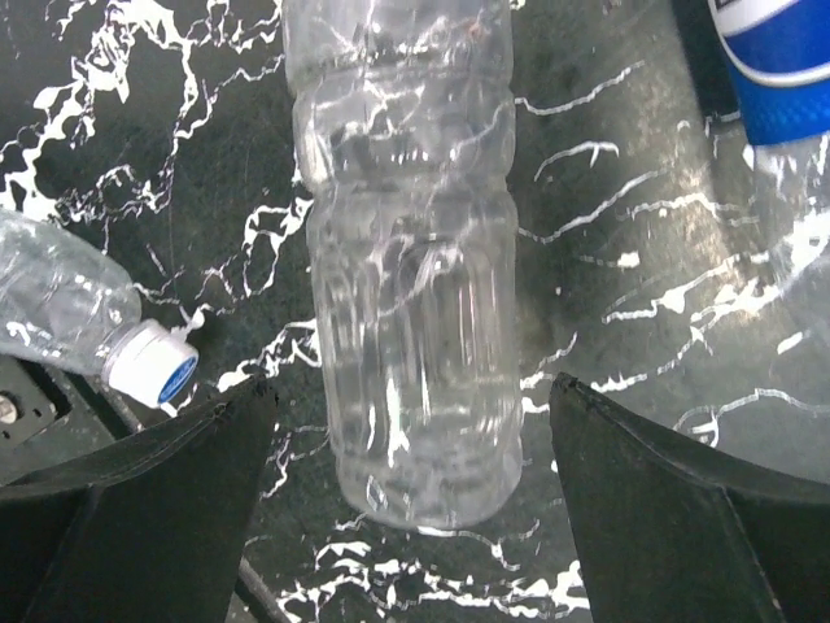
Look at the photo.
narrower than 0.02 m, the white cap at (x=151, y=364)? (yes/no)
No
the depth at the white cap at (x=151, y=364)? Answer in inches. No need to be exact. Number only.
8
